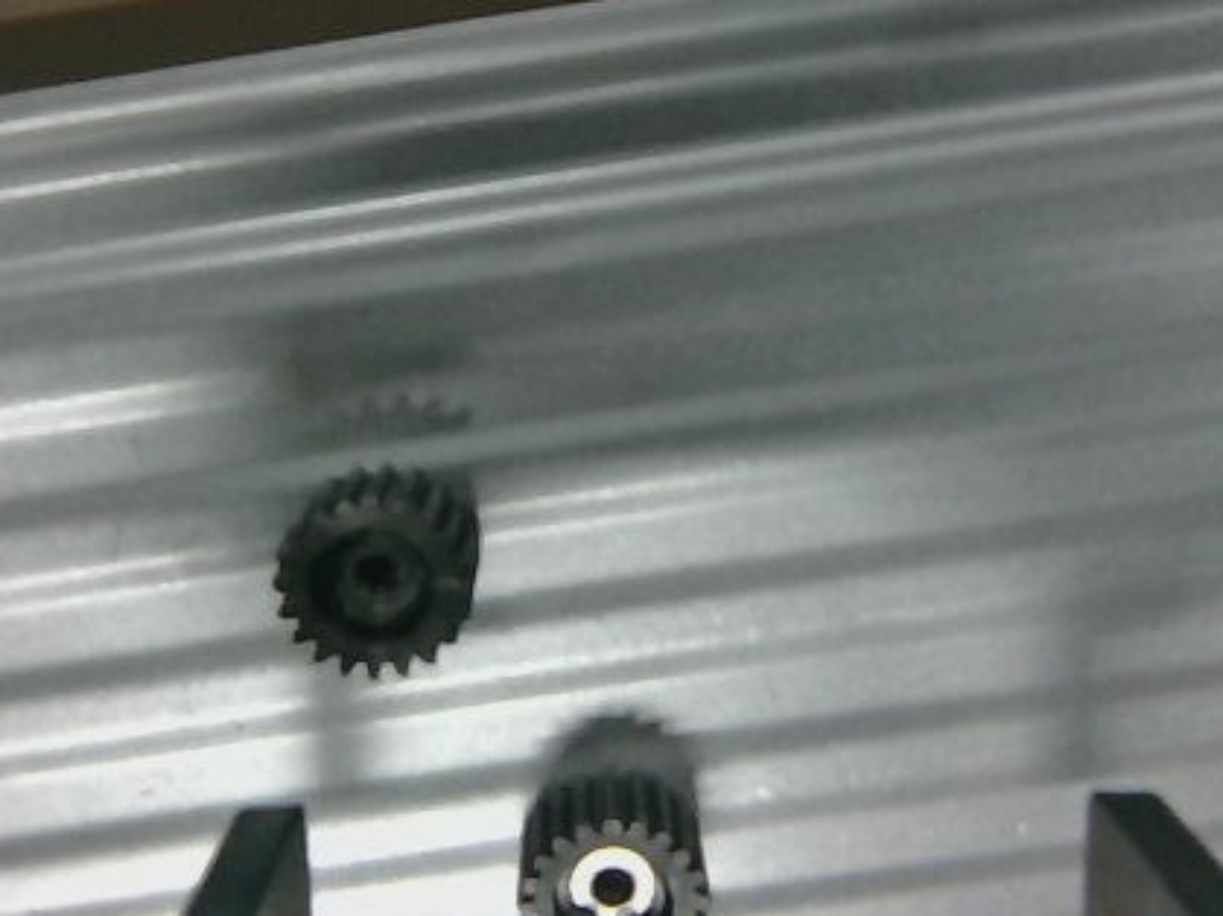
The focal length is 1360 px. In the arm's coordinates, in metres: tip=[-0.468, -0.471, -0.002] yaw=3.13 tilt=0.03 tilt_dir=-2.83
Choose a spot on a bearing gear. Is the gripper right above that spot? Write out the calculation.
Bearing gear: at (614, 891)
Spot straight below the gripper: (689, 838)
Offset right in the picture ≈ -0.010 m
Offset up in the picture ≈ -0.001 m
Picture right, in the arm's axes = (cos(yaw), sin(yaw)) = (cos(3.13), sin(3.13)) = (-1.000, 0.012)
Picture up, in the arm's axes = (-sin(yaw), cos(yaw)) = (-0.012, -1.000)
Move = offset right · picture right + offset up · picture up = -0.010 · (-1.000, 0.012) + (-0.001) · (-0.012, -1.000) = (0.010, 0.001) m
Target = tip + move = (-0.468, -0.471) + (0.010, 0.001) = (-0.458, -0.470) m
Length of the move = √(0.010² + 0.001²) = 0.010 m
Lined up (within 0.02 m)? 0.010 < 0.02, so yes
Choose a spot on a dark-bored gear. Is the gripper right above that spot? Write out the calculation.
Dark-bored gear: at (375, 570)
Spot straight below the gripper: (689, 838)
Offset right in the picture ≈ -0.034 m
Offset up in the picture ≈ 0.037 m
Picture right, in the arm's axes = (cos(yaw), sin(yaw)) = (cos(3.13), sin(3.13)) = (-1.000, 0.012)
Picture up, in the arm's axes = (-sin(yaw), cos(yaw)) = (-0.012, -1.000)
Move = offset right · picture right + offset up · picture up = -0.034 · (-1.000, 0.012) + 0.037 · (-0.012, -1.000) = (0.034, -0.037) m
Target = tip + move = (-0.468, -0.471) + (0.034, -0.037) = (-0.434, -0.508) m
Length of the move = √(0.034² + (-0.037)²) = 0.050 m
Lined up (within 0.02 m)? 0.050 ≥ 0.02, so no
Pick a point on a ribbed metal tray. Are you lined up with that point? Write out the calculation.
Ribbed metal tray: at (964, 234)
Spot straight below the gripper: (689, 838)
Offset right in the picture ≈ 0.031 m
Offset up in the picture ≈ 0.070 m
Picture right, in the arm's axes = (cos(yaw), sin(yaw)) = (cos(3.13), sin(3.13)) = (-1.000, 0.012)
Picture up, in the arm's axes = (-sin(yaw), cos(yaw)) = (-0.012, -1.000)
Move = offset right · picture right + offset up · picture up = 0.031 · (-1.000, 0.012) + 0.070 · (-0.012, -1.000) = (-0.032, -0.070) m
Target = tip + move = (-0.468, -0.471) + (-0.032, -0.070) = (-0.500, -0.541) m
Length of the move = √((-0.032)² + (-0.070)²) = 0.077 m
Lined up (within 0.02 m)? 0.077 ≥ 0.02, so no
